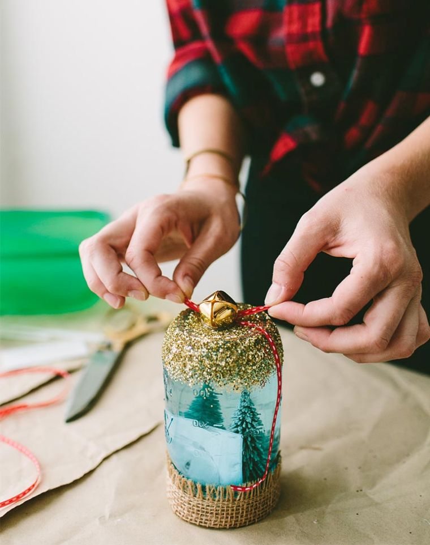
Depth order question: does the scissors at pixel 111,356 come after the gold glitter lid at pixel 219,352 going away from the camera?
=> Yep
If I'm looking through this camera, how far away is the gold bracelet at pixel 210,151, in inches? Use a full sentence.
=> From the lens, the gold bracelet at pixel 210,151 is about 28.3 in away.
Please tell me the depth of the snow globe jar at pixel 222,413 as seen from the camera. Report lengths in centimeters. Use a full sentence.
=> Seen from the camera, the snow globe jar at pixel 222,413 lies at a depth of 55.0 cm.
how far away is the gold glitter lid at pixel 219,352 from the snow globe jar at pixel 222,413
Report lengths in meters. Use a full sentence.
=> The Euclidean distance from the snow globe jar at pixel 222,413 to the gold glitter lid at pixel 219,352 measures 0.044 m.
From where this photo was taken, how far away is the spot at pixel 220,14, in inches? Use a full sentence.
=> The distance from the camera to the spot at pixel 220,14 is 28.8 in.
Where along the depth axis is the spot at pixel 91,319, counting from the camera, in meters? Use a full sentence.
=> The spot at pixel 91,319 lies at roughly 0.895 m from the camera.
